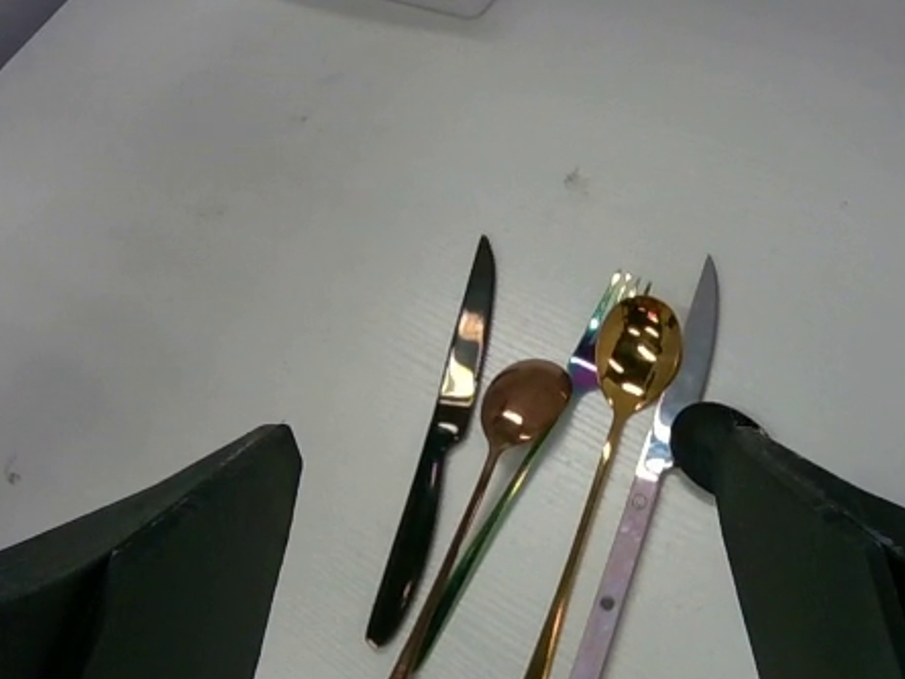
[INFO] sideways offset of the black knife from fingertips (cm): 3 left
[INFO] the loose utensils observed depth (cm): 37
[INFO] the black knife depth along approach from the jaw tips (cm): 14
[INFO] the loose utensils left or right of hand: right
